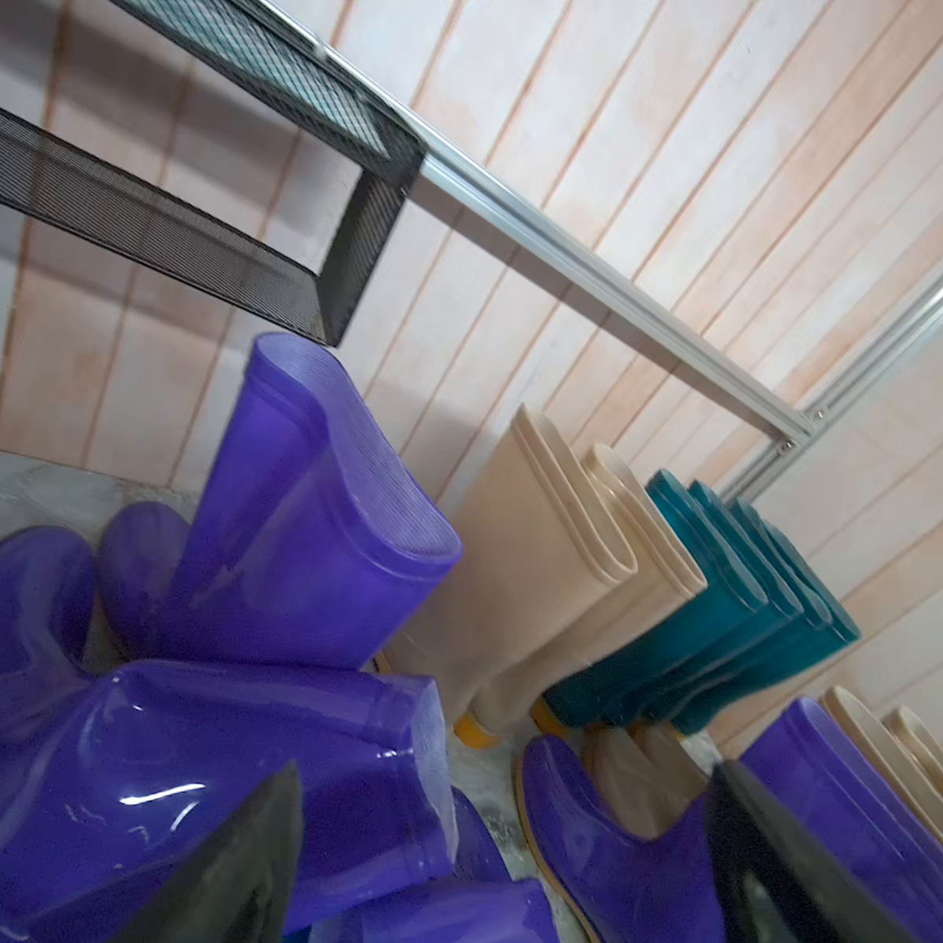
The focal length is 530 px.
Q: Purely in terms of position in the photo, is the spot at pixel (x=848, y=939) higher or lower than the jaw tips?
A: lower
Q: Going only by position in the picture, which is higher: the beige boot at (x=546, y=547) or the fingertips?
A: the beige boot at (x=546, y=547)
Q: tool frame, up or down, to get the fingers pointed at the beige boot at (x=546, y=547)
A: down
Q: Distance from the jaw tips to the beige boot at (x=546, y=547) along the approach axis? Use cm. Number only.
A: 25.2
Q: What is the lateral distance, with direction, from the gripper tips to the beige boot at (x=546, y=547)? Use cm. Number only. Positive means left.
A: -3.0
